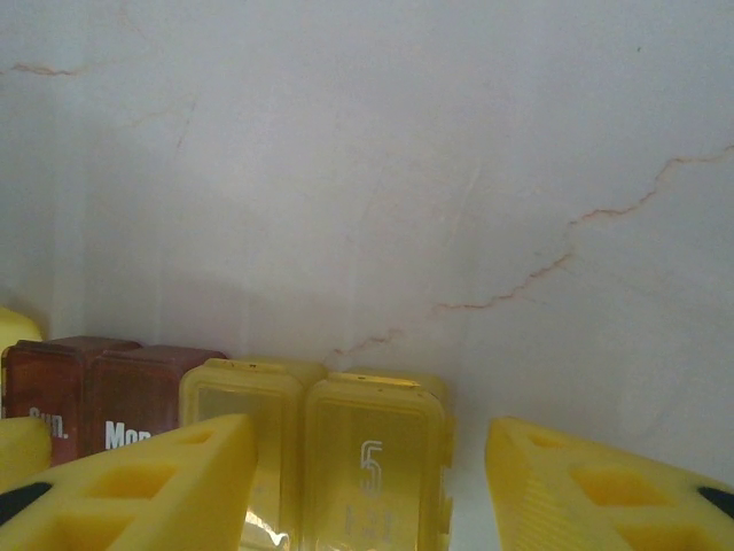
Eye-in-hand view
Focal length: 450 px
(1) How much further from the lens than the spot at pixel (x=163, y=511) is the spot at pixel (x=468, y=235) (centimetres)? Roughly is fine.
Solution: I'd say 5 cm.
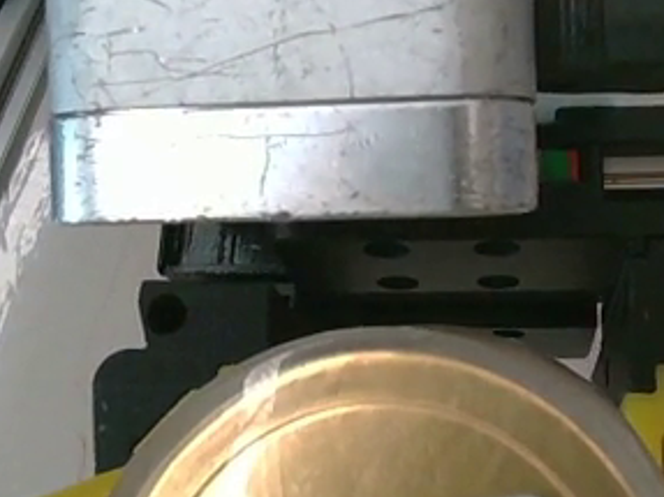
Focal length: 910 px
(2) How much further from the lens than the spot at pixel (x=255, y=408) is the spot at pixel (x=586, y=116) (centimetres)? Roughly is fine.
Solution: I'd say 6 cm.
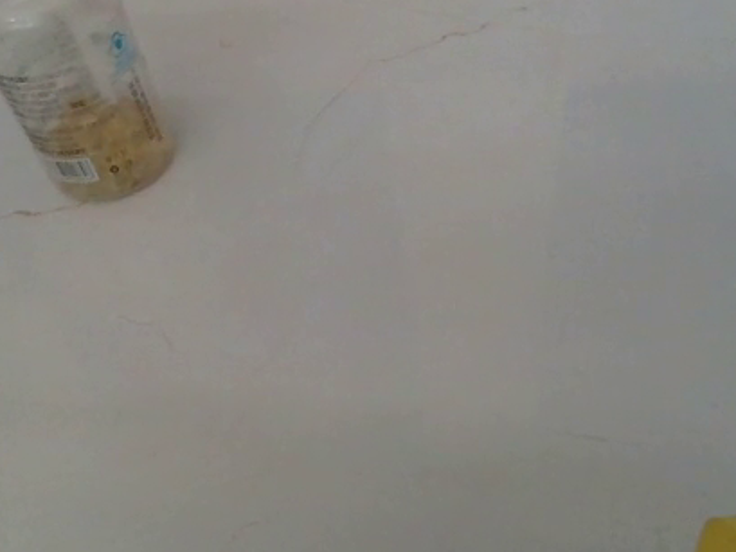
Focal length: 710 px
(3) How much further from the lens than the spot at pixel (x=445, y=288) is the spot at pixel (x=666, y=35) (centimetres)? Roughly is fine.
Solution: I'd say 7 cm.
